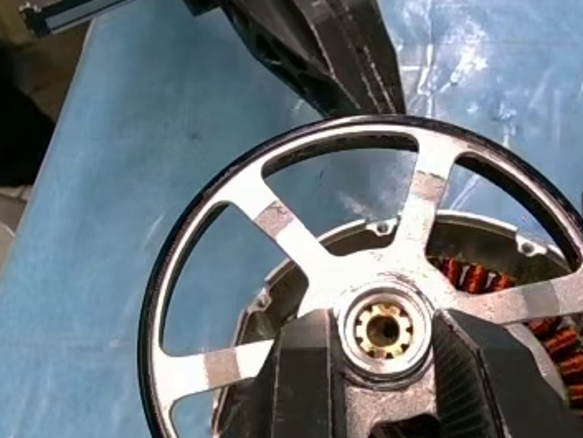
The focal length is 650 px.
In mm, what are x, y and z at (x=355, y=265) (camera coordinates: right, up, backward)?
(10, -7, -101)

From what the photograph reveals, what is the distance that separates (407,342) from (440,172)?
0.097 feet

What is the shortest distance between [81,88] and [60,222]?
0.058 meters

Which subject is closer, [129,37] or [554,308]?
[554,308]

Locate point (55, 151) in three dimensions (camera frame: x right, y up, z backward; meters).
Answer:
(-0.081, 0.023, -0.229)

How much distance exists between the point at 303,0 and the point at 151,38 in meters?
0.120

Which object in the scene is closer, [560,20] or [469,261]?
[469,261]

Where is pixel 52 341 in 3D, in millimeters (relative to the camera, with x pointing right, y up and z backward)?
(-70, -36, -189)

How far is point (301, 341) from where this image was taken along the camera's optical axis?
82 mm

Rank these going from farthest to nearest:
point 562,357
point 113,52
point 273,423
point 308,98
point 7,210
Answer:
point 7,210 → point 113,52 → point 308,98 → point 562,357 → point 273,423

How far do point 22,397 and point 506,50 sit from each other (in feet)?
0.623

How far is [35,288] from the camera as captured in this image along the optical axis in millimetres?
199

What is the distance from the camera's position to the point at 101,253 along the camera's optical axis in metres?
0.203

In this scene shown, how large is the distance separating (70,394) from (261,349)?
9.9cm

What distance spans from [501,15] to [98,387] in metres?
0.184

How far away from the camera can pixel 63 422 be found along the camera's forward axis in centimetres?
17.5

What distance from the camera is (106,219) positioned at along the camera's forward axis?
0.210m

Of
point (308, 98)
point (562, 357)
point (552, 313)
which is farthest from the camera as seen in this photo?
point (308, 98)

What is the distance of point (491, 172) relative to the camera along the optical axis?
0.108 m

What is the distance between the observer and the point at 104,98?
0.780ft

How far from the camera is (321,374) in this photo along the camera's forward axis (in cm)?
7.4

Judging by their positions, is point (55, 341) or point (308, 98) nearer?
point (308, 98)

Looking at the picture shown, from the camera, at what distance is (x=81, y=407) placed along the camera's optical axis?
0.177 m
